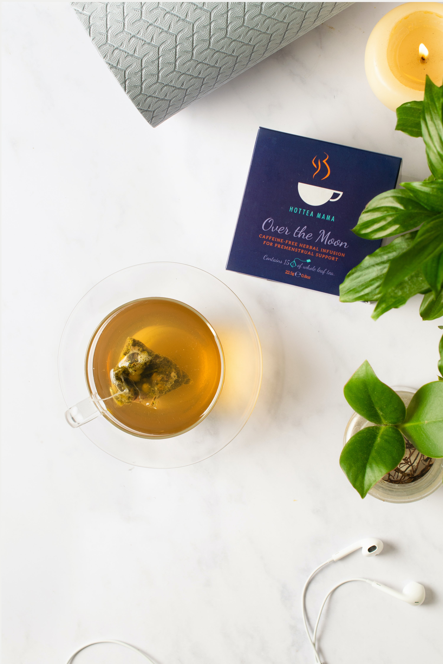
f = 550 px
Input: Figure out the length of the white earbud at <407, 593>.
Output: Approximately 1.5 inches.
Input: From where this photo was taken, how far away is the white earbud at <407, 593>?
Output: Approximately 14.9 inches.
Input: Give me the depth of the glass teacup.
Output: Approximately 13.8 inches.
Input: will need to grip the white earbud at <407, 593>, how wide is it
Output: Approximately 0.6 inches.
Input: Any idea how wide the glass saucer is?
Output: Approximately 5.5 inches.
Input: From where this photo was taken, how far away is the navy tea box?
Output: Approximately 14.8 inches.
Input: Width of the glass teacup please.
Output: Approximately 3.7 inches.
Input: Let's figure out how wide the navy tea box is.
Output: Approximately 3.9 inches.
